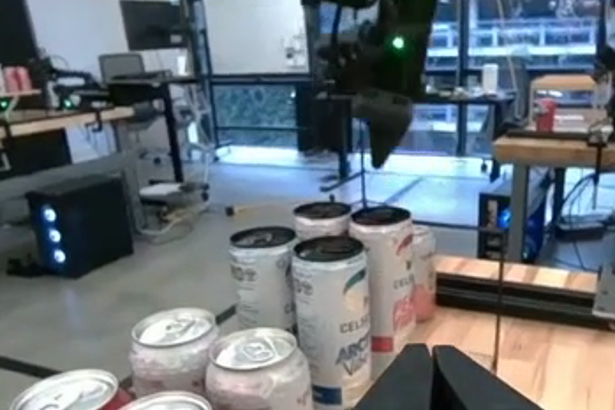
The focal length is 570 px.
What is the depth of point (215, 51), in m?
5.295
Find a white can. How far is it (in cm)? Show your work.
Location: (177, 333)
Edges: (131, 352), (208, 350)
Apparent size = sqrt((208 - 131)^2 + (352 - 350)^2) = 77 px
Real size: about 5.1 cm
Depth = focal length * real size / apparent size = 570 * 5.1 / 77 = 37.8 cm
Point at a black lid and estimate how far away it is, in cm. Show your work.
Location: (325, 248)
Edges: (295, 248), (363, 248)
Apparent size = 363 - 295 = 68 px
Real size: about 5.4 cm
Depth = focal length * real size / apparent size = 570 * 5.4 / 68 = 45.3 cm
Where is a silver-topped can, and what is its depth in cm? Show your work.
Location: (258, 377)
Edges: (206, 380), (308, 376)
Apparent size = sqrt((308 - 206)^2 + (380 - 376)^2) = 102 px
Real size: about 6.2 cm
Depth = focal length * real size / apparent size = 570 * 6.2 / 102 = 34.6 cm
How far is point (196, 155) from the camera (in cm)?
549.3
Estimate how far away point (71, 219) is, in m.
3.189
